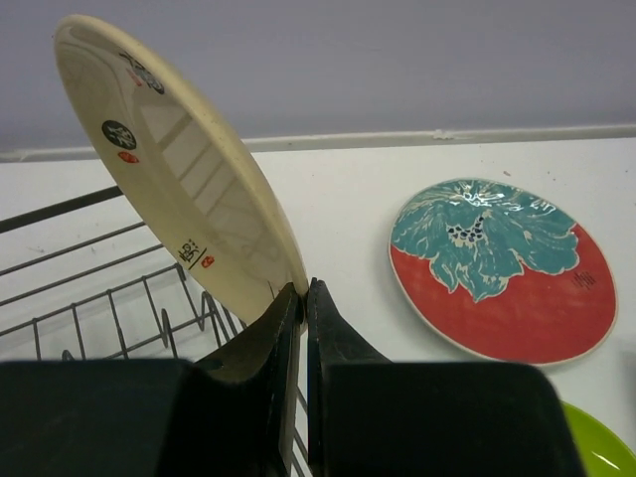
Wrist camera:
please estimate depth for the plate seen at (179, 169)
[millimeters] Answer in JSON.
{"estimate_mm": 193}
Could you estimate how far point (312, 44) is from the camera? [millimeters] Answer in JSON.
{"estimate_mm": 427}
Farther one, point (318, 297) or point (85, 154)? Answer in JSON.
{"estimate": "point (85, 154)"}
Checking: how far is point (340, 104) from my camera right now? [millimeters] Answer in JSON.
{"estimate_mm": 495}
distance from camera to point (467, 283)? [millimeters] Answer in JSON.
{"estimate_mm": 375}
